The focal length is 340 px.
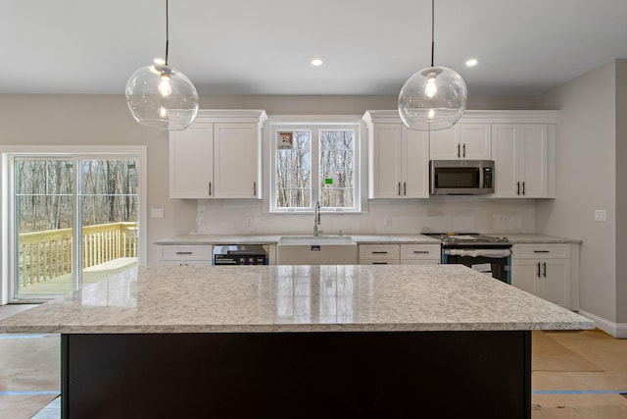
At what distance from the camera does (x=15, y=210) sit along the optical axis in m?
4.33

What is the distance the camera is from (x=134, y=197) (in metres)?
4.31

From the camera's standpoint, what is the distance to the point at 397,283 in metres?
1.76

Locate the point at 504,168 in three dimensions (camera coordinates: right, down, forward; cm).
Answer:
(222, -48, 396)

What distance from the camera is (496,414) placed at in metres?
1.34

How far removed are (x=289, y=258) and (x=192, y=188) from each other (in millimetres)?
1399

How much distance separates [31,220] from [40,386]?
8.99ft

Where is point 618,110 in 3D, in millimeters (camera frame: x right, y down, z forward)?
(2920, -947, 3252)

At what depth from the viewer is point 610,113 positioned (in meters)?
3.29

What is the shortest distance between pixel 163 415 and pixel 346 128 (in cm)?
365

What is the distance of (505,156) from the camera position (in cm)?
396

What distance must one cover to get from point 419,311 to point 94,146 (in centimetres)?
441

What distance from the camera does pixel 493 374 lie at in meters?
1.34

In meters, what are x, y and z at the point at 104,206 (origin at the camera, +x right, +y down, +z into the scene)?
(-2.66, -0.04, 4.32)

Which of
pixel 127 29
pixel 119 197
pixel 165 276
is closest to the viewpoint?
pixel 165 276

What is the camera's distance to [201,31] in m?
2.72

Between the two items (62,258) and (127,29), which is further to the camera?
(62,258)

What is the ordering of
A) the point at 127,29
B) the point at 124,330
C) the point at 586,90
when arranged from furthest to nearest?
the point at 586,90 > the point at 127,29 > the point at 124,330

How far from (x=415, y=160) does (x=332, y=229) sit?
1.30 m

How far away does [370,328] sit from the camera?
1161mm

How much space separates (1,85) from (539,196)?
635 centimetres

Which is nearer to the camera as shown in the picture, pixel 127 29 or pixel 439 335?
pixel 439 335

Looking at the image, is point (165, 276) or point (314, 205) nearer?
point (165, 276)
